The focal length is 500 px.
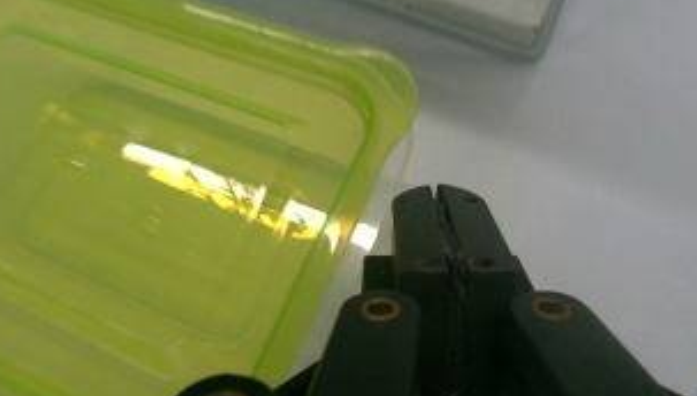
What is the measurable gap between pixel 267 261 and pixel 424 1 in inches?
4.39

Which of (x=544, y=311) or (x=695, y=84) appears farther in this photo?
(x=695, y=84)

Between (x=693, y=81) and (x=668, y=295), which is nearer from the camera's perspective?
(x=668, y=295)

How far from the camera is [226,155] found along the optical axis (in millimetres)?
185

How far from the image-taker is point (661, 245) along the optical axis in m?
0.15

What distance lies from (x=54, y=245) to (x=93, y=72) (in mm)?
71

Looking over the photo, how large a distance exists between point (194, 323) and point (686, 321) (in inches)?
6.06

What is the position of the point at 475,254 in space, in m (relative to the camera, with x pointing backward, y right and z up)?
(-0.081, 0.021, -0.009)

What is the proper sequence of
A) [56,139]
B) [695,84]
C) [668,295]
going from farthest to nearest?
[56,139], [695,84], [668,295]

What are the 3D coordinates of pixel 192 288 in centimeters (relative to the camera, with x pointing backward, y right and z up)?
(-16.9, -5.1, -3.0)

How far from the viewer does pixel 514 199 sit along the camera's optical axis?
0.543 feet

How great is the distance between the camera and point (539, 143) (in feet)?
0.56

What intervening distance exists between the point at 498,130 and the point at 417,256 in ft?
0.35

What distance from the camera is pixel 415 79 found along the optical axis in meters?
0.19

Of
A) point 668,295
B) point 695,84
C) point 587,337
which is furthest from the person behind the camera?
point 695,84

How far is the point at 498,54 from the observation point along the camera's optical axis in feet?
0.62

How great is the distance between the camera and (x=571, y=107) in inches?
6.91

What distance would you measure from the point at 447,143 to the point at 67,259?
0.14 m

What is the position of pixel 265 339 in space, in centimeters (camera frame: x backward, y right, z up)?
(-15.6, -2.5, -4.3)

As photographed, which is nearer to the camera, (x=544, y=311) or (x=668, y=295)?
(x=544, y=311)

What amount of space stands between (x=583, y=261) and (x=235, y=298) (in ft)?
0.37

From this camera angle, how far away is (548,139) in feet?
0.56

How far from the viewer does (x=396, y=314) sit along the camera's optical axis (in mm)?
70
